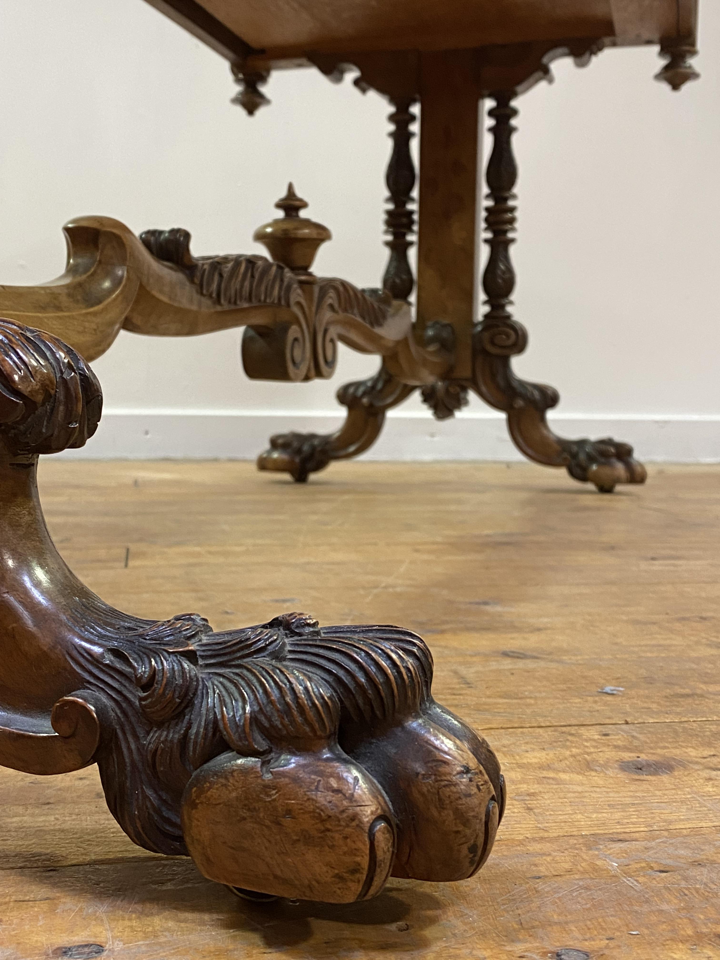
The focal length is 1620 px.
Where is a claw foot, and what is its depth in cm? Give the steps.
Position in the image: (602, 463)
Opposite edges: (561, 447), (646, 474)
Apparent span = √((646 - 561)² + (474 - 447)²) = 89 px
True span ≈ 12.9 cm
Distance from the camera = focal length · true span / apparent span = 1620 · 12.9 / 89 = 234.8 cm
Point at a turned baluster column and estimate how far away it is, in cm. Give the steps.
Position in the image: (500, 212)
Opposite edges: (496, 322), (504, 93)
Apparent span = √((504 - 496)² + (322 - 93)²) = 229 px
True span ≈ 31.5 cm
Distance from the camera = focal length · true span / apparent span = 1620 · 31.5 / 229 = 222.8 cm
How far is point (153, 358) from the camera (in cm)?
281.4
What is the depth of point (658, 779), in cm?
123.1
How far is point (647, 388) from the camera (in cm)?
289.3
